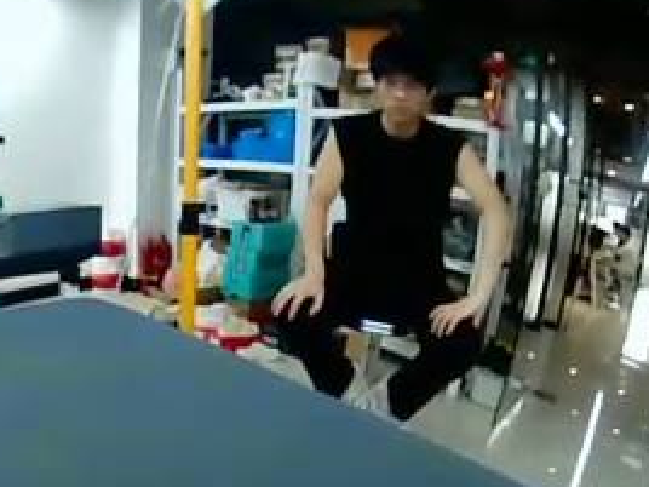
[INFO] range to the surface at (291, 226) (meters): 3.08
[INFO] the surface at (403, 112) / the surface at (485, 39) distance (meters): 1.82
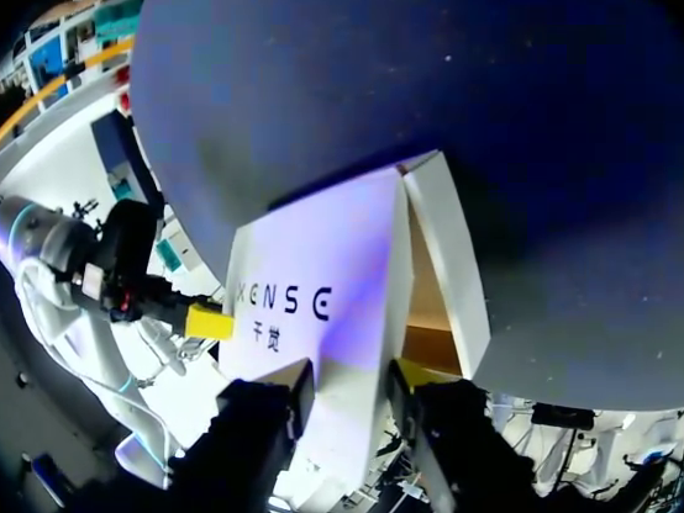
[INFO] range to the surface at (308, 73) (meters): 0.13
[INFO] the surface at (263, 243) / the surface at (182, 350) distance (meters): 1.76
